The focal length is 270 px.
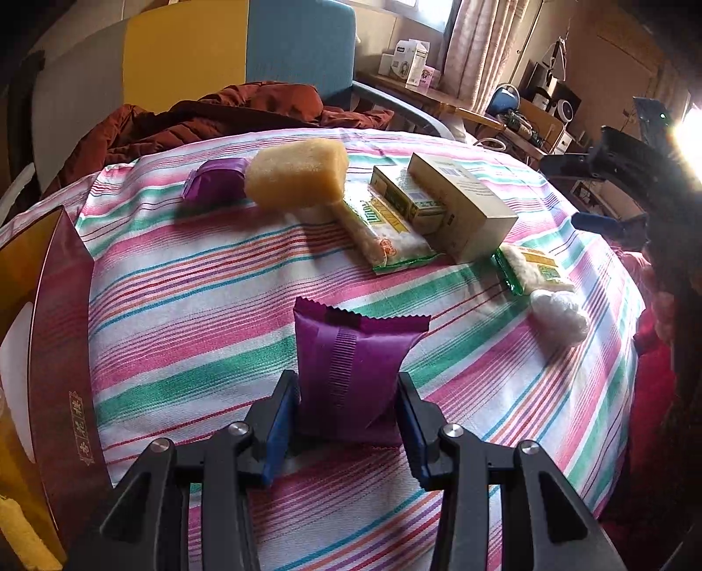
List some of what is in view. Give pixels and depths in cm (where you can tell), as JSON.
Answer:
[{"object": "maroon box", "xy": [57, 334]}, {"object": "purple snack packet", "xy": [356, 374], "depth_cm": 10.0}, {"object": "sponge", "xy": [299, 174], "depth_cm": 15.7}]

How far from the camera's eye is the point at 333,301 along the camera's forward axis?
0.159 meters

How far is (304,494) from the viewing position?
9.5cm

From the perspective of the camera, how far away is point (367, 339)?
102 mm

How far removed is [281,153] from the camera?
6.48 inches

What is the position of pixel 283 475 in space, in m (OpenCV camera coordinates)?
(-0.027, 0.073, 0.098)

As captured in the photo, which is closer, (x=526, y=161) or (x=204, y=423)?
(x=204, y=423)

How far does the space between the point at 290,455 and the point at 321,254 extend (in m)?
0.127

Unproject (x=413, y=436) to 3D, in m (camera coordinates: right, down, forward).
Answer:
(0.022, 0.043, 0.080)

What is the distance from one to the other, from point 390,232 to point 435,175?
0.075 meters

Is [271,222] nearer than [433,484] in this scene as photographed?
No

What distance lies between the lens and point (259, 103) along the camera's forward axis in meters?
0.356

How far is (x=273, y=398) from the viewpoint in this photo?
0.308 feet

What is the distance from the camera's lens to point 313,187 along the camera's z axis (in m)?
0.162

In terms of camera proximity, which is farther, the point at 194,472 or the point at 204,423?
the point at 204,423

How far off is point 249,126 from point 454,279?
0.388 meters

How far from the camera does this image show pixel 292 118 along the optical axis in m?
0.353

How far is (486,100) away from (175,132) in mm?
1652
